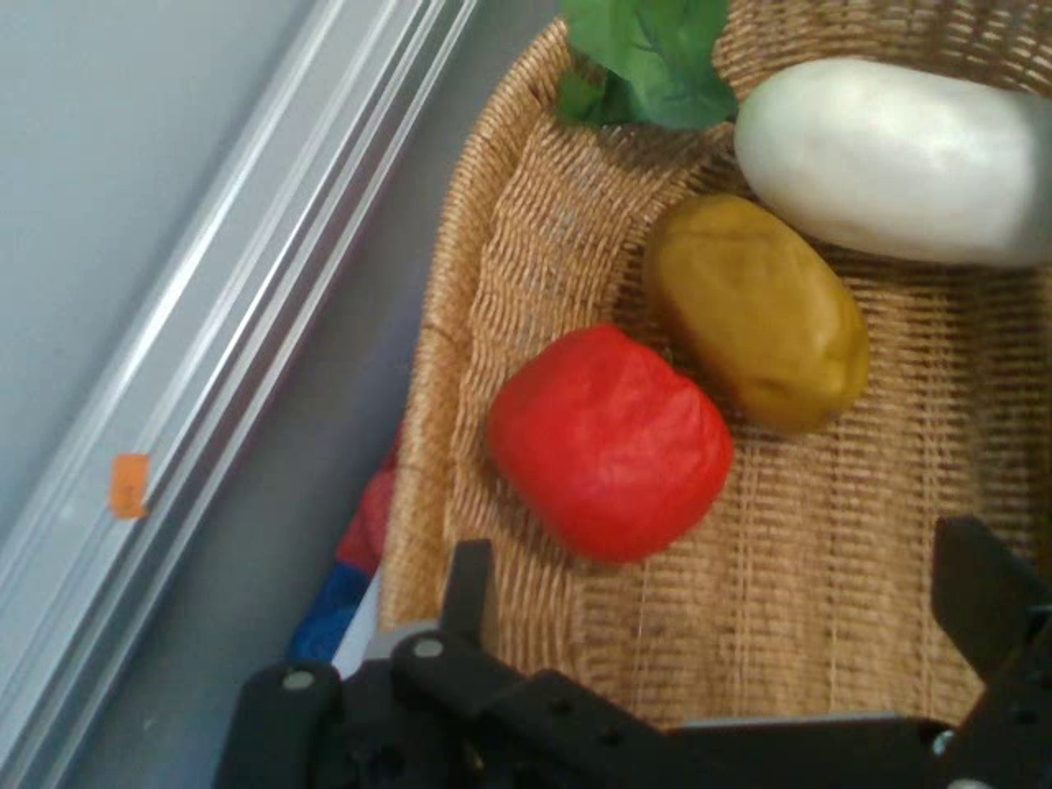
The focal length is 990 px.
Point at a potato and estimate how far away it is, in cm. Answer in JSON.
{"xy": [756, 311], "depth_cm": 30.7}
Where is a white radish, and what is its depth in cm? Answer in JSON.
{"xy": [896, 160], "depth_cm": 31.2}
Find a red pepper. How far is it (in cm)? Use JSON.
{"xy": [609, 441], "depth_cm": 29.5}
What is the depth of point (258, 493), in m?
0.532
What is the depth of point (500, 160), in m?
0.342
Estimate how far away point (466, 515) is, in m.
0.325
